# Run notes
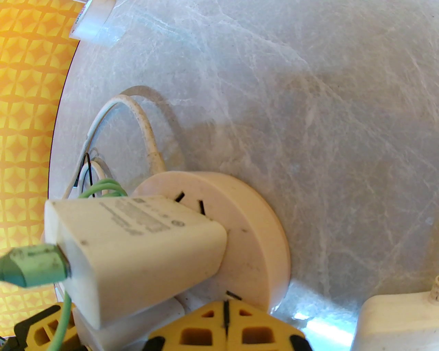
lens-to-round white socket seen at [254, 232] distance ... 9 centimeters.
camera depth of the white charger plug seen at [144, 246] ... 6 centimeters.
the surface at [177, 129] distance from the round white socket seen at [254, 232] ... 9 centimeters.
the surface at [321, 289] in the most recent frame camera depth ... 10 centimeters.
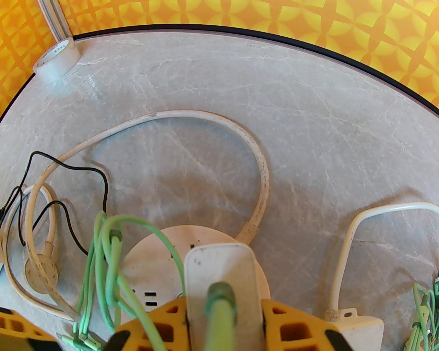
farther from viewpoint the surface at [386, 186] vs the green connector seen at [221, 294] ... The surface at [386, 186].
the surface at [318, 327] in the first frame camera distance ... 10 centimeters.
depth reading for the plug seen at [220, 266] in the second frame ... 8 centimeters.
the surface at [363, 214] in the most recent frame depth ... 17 centimeters.
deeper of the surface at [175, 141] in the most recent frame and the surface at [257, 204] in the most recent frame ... The surface at [175, 141] in the most recent frame.
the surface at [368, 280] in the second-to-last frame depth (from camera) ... 8 centimeters.
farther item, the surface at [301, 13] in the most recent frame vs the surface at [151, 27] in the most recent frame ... The surface at [151, 27] in the most recent frame.
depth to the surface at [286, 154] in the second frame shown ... 20 centimeters.
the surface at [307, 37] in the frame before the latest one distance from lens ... 10 centimeters.
